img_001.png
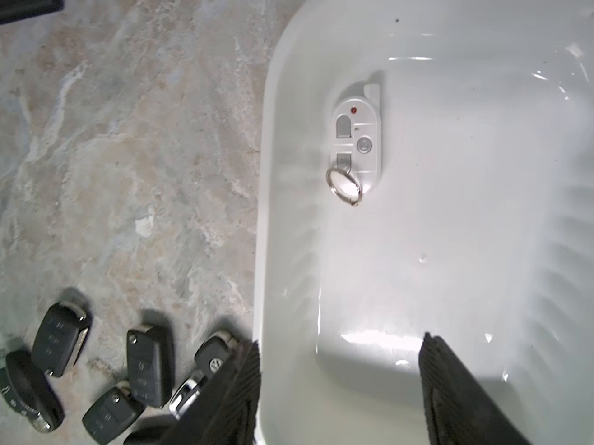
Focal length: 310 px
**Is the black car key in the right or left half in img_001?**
left

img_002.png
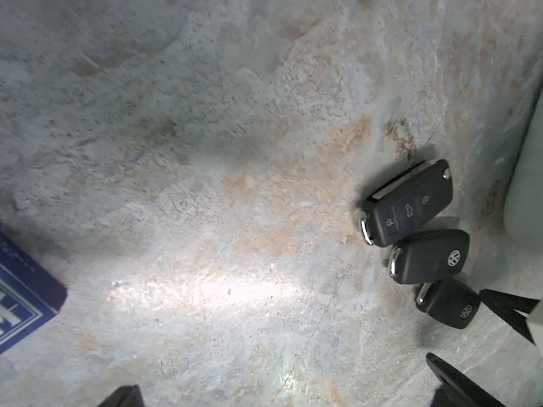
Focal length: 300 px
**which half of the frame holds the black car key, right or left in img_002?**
right

